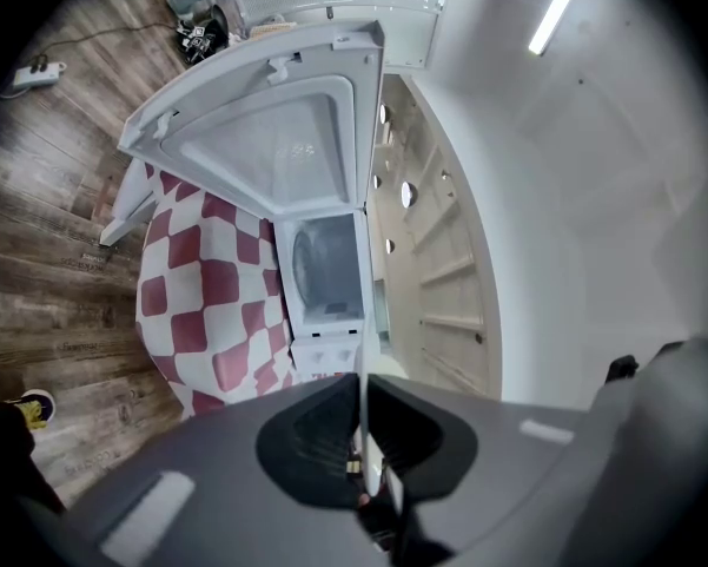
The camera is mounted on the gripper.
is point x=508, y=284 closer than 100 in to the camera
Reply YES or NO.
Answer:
YES
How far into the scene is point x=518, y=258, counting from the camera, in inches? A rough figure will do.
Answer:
Close to 55 in.
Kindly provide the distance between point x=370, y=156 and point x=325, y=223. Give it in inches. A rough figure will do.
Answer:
Somewhere around 20 in.
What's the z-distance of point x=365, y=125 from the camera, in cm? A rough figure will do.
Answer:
I'd estimate 15 cm.
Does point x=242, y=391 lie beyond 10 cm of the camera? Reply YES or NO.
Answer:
YES
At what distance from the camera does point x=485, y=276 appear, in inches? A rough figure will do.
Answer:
Roughly 59 in from the viewpoint.
